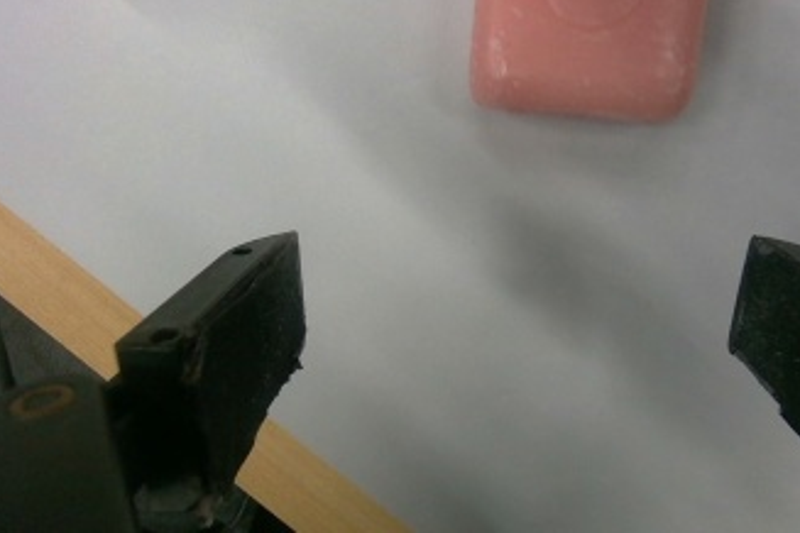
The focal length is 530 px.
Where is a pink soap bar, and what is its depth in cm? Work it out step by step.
Pixel: (588, 11)
Opposite edges: (477, 17), (701, 35)
Size in the image = √((701 − 477)² + (35 − 17)²) = 225 px
Actual size ≈ 5.1 cm
Distance = focal length × actual size ÷ size in the image = 530 × 5.1 ÷ 225 = 12.0 cm
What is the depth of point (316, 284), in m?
0.17
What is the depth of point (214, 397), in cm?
6.8
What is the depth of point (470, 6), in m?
0.15
